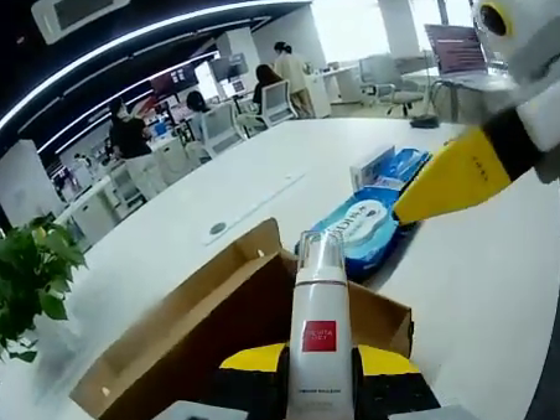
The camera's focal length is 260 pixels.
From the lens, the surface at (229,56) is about 313 centimetres away.
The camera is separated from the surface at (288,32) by 470 centimetres.
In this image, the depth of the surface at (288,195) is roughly 58 centimetres.
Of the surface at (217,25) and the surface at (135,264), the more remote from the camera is the surface at (217,25).
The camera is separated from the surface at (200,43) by 506 centimetres.
